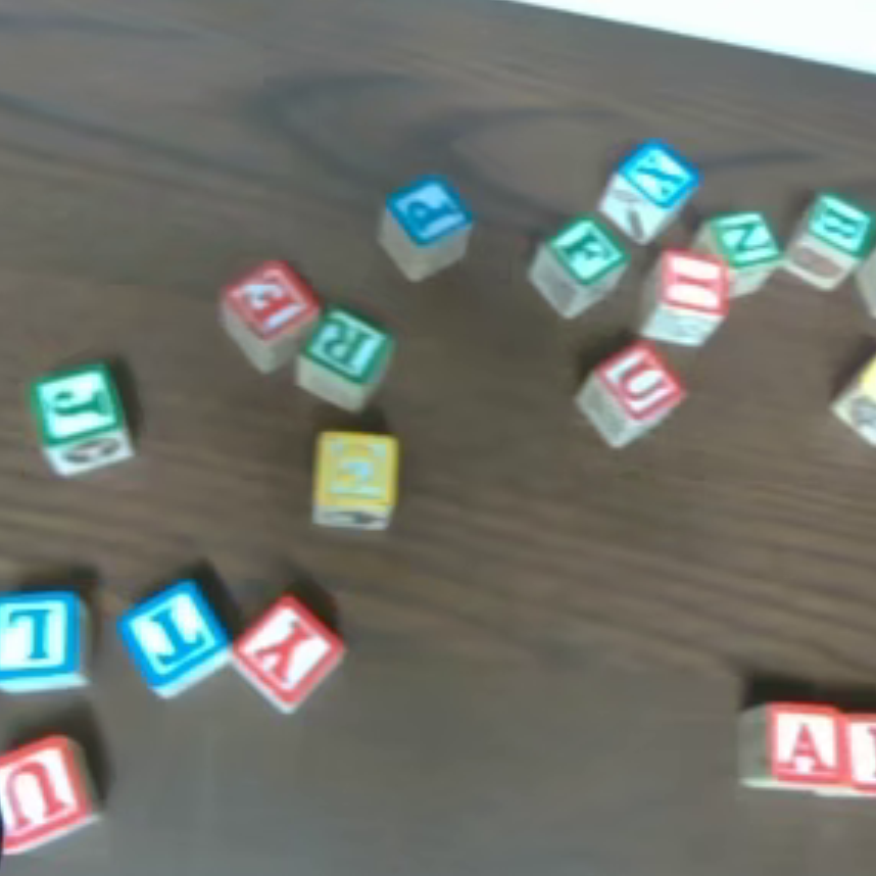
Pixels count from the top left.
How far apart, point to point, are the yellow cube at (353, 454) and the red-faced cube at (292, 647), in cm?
roughly 7.9cm
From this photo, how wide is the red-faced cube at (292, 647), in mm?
roughly 32mm
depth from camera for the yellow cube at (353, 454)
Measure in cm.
roughly 39.5cm
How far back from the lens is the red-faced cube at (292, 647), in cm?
roughly 36.5cm
